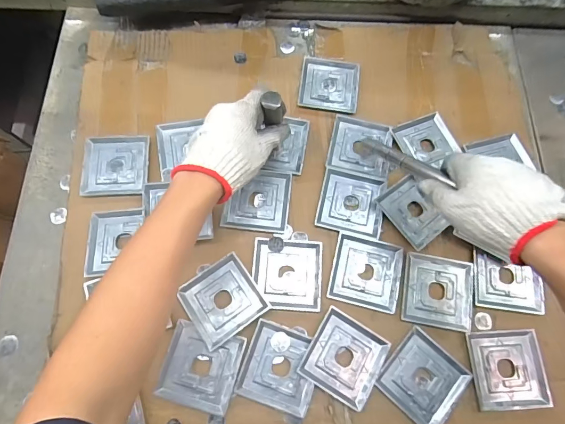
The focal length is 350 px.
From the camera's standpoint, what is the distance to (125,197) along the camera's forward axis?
0.493m

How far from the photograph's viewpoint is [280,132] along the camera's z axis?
1.469 feet

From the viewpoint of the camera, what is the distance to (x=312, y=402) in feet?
1.393

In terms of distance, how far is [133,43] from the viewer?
0.567m

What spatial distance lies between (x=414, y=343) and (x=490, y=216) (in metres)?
0.208

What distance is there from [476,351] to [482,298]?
6.7 centimetres

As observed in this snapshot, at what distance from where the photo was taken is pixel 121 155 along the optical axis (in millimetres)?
508

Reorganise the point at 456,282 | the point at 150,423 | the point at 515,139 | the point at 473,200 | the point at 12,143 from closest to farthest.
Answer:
the point at 473,200 < the point at 150,423 < the point at 456,282 < the point at 515,139 < the point at 12,143

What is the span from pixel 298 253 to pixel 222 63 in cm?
32.8

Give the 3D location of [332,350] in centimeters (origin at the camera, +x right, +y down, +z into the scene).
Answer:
(6.2, 17.0, 43.5)

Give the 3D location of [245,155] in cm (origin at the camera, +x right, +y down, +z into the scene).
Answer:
(-4.1, -6.3, 39.1)

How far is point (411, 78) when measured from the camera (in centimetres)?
57.2

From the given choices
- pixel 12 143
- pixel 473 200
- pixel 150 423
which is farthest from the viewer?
pixel 12 143

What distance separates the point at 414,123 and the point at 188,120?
1.126 ft

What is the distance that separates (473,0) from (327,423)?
0.686 meters

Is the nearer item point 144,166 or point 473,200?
point 473,200

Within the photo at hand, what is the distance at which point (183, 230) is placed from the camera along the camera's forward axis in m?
0.330

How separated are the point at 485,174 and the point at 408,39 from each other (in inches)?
14.20

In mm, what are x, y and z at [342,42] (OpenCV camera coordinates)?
(100, -282, 588)

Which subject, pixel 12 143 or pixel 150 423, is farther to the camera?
pixel 12 143

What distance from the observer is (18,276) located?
46.3 centimetres

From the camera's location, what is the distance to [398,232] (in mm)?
484

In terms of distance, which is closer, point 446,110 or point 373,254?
point 373,254
